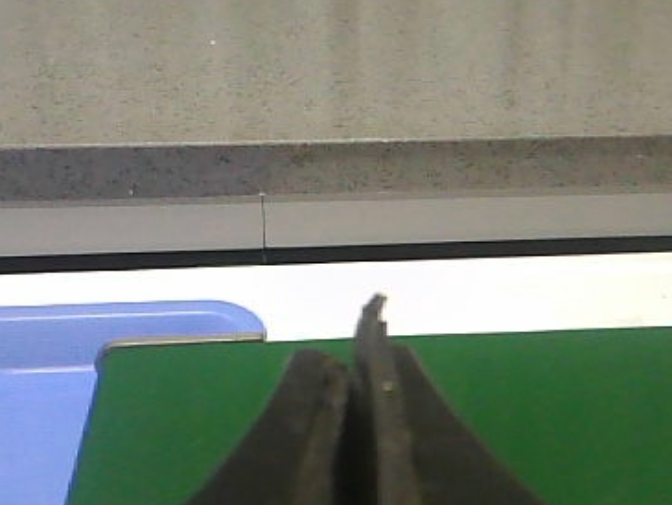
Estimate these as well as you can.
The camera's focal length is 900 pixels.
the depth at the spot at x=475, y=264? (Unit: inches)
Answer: 24.5 inches
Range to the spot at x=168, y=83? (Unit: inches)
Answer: 25.4 inches
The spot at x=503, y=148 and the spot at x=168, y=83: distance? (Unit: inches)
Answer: 9.6 inches
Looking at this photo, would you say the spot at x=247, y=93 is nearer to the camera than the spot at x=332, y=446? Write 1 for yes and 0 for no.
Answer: 0
